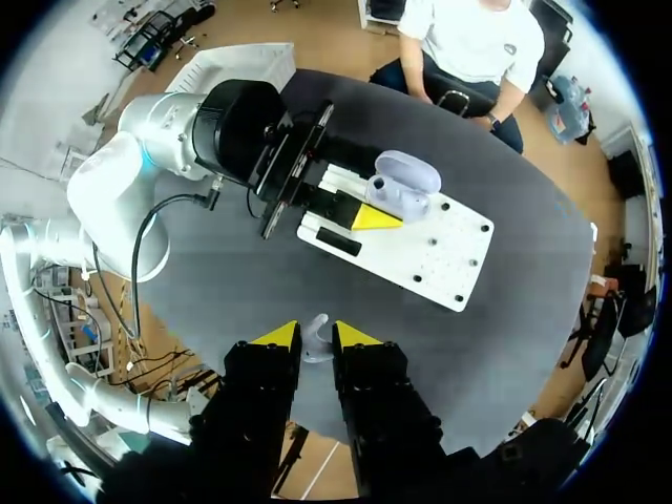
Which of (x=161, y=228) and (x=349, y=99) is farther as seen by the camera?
(x=349, y=99)

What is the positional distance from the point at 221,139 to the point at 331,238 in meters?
0.23

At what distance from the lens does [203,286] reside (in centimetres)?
38.9

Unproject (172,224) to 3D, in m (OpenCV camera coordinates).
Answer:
(-0.339, -0.046, 0.416)

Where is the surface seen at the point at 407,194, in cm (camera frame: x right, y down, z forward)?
(5.9, -3.5, 14.5)

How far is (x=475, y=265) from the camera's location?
293mm

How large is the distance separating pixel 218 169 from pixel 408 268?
284mm

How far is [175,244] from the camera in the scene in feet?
1.35

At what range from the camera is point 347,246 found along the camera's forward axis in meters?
0.31

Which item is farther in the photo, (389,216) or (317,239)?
(317,239)

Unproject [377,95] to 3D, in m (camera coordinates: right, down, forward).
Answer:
(0.104, -0.291, 0.352)

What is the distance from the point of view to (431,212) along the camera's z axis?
1.035ft

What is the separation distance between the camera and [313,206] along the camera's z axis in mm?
170

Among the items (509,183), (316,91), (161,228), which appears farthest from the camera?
(316,91)

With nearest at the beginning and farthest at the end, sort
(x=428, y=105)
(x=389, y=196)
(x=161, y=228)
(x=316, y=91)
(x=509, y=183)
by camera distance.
(x=389, y=196) → (x=161, y=228) → (x=509, y=183) → (x=428, y=105) → (x=316, y=91)

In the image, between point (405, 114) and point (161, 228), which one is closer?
point (161, 228)

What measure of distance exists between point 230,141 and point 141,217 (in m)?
0.17

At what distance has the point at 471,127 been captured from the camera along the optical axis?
1.027 ft

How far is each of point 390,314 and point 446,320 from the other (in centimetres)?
9.8

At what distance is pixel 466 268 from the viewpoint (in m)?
0.30

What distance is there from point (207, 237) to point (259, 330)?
20.3cm

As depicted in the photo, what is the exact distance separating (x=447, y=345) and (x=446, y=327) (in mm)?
35

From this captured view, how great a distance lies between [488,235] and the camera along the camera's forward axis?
0.29 m
